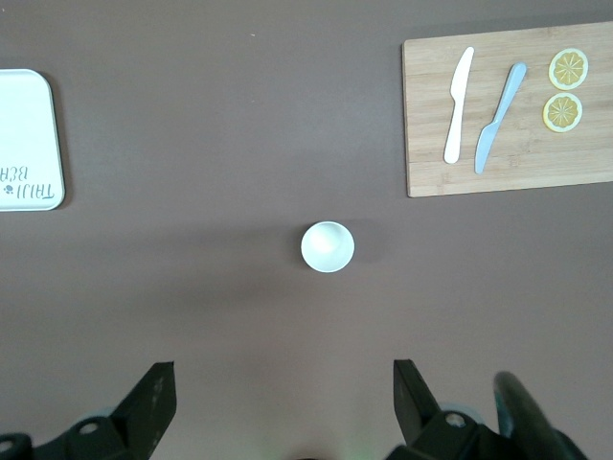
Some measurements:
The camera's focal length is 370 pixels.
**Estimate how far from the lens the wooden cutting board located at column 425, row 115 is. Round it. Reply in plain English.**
It's roughly 58cm from the lens.

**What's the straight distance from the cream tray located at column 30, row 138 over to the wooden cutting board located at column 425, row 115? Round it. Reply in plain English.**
They're about 63cm apart.

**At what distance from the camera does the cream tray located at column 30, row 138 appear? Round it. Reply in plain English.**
Looks like 59cm.

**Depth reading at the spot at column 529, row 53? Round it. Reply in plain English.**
56cm.

